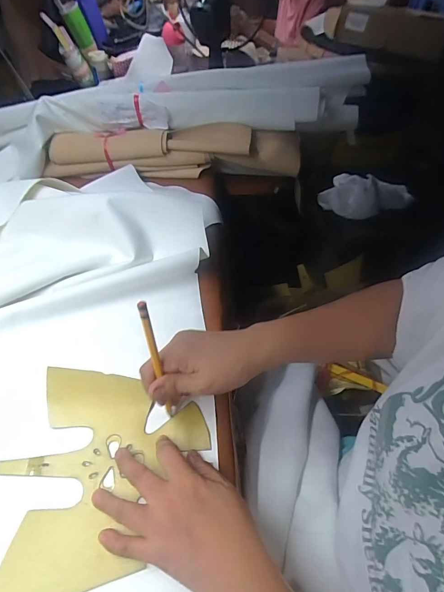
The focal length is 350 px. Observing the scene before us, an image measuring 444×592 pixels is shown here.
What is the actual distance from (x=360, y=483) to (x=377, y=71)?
0.794m

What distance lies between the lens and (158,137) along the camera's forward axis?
0.705 meters

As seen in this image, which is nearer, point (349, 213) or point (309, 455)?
point (309, 455)

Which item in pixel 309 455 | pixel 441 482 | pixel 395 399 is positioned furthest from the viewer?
pixel 309 455

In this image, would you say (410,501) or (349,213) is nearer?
(410,501)

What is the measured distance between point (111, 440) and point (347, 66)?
80.1 cm

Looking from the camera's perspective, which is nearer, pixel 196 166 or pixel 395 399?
pixel 395 399

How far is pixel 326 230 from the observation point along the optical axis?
1.005 meters

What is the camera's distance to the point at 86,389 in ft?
1.320

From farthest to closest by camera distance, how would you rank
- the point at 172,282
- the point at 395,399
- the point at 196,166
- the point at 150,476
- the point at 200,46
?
the point at 200,46 > the point at 196,166 > the point at 172,282 > the point at 150,476 > the point at 395,399

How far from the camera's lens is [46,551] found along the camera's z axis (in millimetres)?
294

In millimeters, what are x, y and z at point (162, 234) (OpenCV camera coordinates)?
(-96, -97, 562)

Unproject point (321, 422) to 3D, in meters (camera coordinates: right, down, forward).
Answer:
(0.143, 0.184, 0.498)

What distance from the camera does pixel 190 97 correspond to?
2.339ft

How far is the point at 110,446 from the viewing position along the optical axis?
1.176 ft

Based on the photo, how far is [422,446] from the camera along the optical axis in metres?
0.225

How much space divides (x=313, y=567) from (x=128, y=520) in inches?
7.05

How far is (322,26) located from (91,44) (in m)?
0.768

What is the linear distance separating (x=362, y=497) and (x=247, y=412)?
0.237 m

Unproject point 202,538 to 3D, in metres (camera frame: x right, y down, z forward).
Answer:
(-0.016, 0.191, 0.264)

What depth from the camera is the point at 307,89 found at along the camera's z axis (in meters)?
0.704

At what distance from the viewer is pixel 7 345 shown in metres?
0.450

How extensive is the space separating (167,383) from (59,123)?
647 mm
